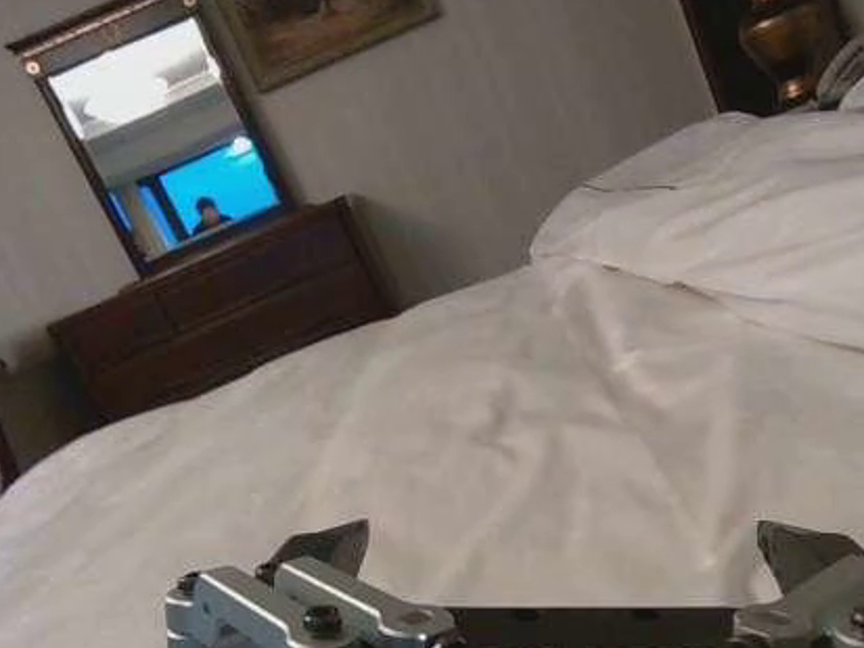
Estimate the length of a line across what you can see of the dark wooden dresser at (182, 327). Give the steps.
Real size ~ 110.4 cm
Opposite edges: (77, 371), (365, 253)
Size in pixels = sqrt((365 - 77)**2 + (371 - 253)**2) = 311 px
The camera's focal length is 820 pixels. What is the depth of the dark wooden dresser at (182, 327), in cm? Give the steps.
Distance from the camera = focal length * real size / size in pixels = 820 * 110.4 / 311 = 291.1 cm
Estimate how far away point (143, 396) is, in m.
2.93
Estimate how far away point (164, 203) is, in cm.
321.9
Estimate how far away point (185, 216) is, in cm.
324.0
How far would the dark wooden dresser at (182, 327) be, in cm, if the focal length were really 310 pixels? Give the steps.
Distance from the camera = focal length * real size / size in pixels = 310 * 110.4 / 311 = 110.0 cm
